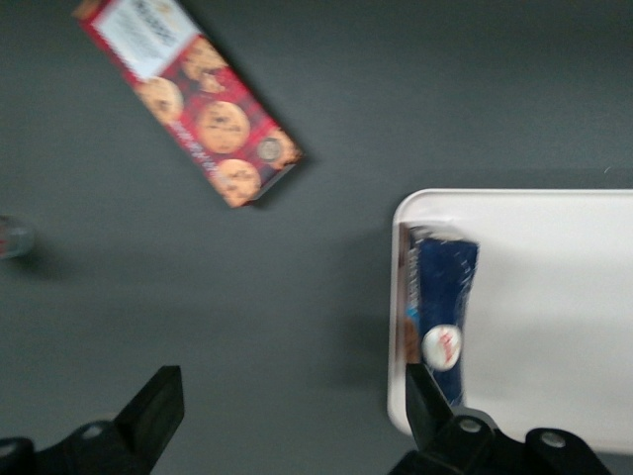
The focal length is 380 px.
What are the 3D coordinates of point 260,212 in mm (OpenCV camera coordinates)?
(-60, -31, 393)

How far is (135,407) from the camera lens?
4.59 inches

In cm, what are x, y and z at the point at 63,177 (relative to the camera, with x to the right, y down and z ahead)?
(-28.0, -7.1, 41.7)

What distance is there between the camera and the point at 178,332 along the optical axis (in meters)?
0.430

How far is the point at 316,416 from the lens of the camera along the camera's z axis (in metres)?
0.425

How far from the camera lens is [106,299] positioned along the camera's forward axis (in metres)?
0.436

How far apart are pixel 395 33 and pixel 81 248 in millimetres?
399

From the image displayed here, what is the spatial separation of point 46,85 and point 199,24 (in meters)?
0.179

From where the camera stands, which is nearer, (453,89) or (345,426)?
(453,89)

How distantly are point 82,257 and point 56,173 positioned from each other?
0.096 metres

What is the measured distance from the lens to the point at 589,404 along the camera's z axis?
37.9cm

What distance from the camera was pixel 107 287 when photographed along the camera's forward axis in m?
0.433

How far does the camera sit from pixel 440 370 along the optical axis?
0.273 meters

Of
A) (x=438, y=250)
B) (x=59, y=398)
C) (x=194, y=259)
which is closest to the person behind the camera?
(x=438, y=250)

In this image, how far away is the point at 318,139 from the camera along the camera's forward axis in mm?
373

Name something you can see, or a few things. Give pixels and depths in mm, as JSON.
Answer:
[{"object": "cookie box", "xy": [220, 124], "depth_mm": 352}, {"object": "tray", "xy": [554, 297], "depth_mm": 366}]

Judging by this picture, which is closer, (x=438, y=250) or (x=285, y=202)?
(x=438, y=250)

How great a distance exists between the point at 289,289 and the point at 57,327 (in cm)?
28.7
